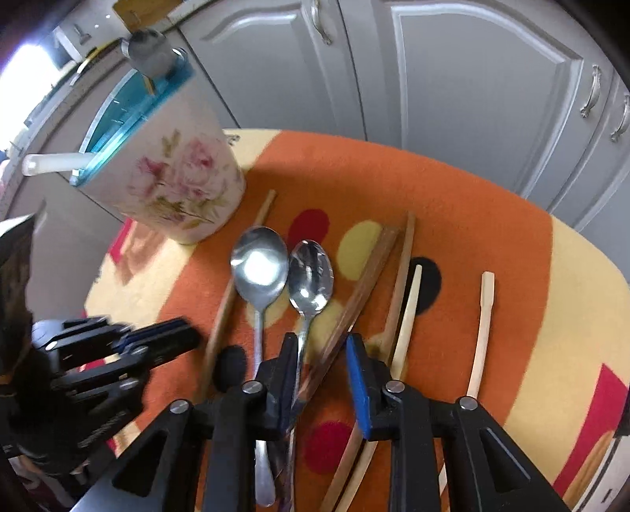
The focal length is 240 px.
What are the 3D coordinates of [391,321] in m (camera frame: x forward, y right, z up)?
(0.127, 0.041, -0.023)

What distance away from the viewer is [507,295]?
114mm

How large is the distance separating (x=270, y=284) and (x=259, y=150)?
0.505 feet

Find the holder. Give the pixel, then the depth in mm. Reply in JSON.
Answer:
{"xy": [176, 177], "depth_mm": 124}

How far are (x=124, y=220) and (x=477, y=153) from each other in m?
0.842

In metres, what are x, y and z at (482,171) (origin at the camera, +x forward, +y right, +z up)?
(0.373, 0.336, 0.219)

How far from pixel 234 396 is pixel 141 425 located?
0.168 m

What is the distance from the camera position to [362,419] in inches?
2.83

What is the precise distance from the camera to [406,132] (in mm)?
409

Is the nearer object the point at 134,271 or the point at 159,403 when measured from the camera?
the point at 159,403

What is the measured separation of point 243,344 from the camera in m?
0.146

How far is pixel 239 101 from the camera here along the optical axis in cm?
53.9

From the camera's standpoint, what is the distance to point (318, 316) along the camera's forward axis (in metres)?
0.141

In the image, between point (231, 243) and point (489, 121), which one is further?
point (489, 121)

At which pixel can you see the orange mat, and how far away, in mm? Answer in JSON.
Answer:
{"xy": [432, 189], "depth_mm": 151}

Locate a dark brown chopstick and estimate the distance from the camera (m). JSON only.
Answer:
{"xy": [367, 286], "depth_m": 0.137}

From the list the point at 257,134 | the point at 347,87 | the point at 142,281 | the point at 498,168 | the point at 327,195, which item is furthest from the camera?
the point at 347,87

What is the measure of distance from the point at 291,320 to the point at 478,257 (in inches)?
4.86

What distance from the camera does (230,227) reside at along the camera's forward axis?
18.5cm

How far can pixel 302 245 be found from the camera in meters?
0.145
